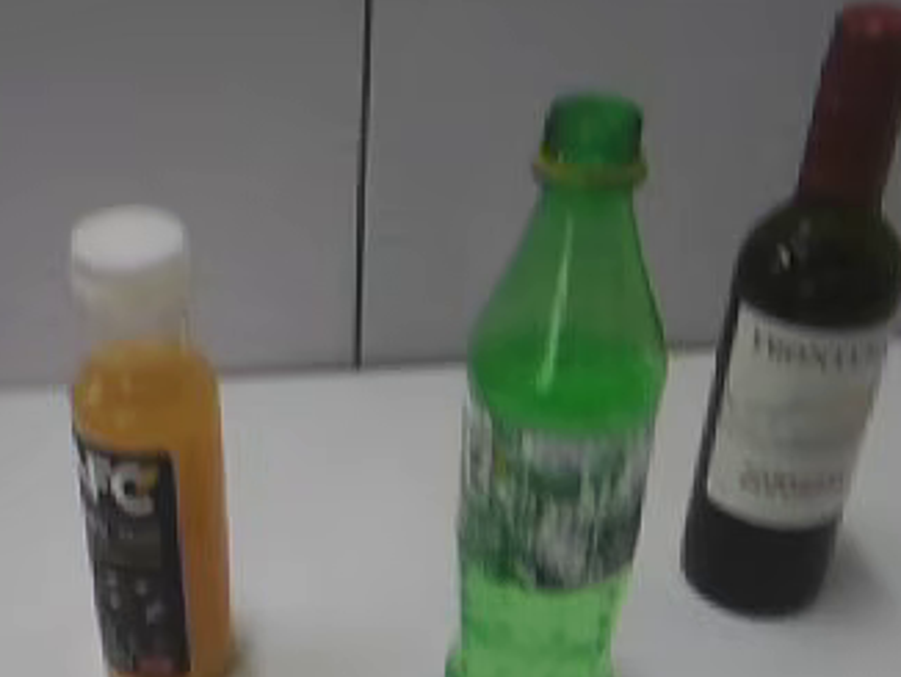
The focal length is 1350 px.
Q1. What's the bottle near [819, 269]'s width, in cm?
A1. Approximately 5.7 cm.

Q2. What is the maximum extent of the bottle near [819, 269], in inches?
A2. Probably 9.9 in.

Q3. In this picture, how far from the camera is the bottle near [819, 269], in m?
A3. The bottle near [819, 269] sits about 0.493 m away.

